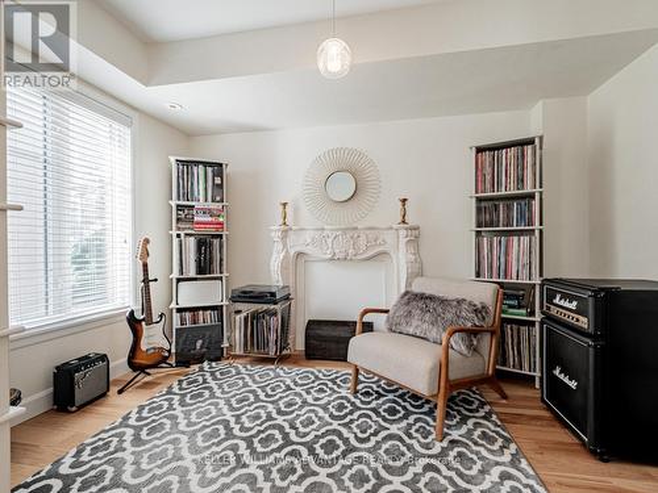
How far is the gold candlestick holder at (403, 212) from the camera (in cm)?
312.5
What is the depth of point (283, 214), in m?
3.37
